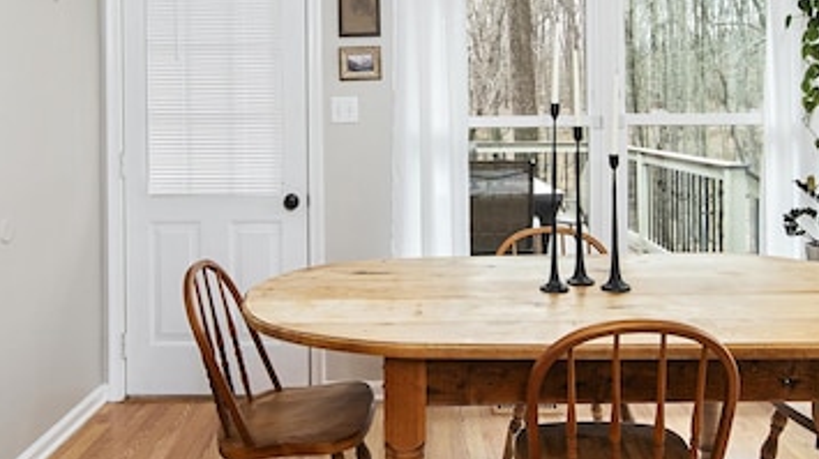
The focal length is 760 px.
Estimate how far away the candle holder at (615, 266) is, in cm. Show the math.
Edge pixels: (615, 153), (615, 294)
Actual span ≈ 38.6 cm
Span in the image = 294 - 153 = 141 px
Depth = focal length * actual span / span in the image = 760 * 38.6 / 141 = 208.1 cm
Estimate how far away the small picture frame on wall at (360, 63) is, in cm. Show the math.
Edge pixels: (337, 62), (382, 62)
Actual span ≈ 19.8 cm
Span in the image = 382 - 337 = 45 px
Depth = focal length * actual span / span in the image = 760 * 19.8 / 45 = 334.4 cm
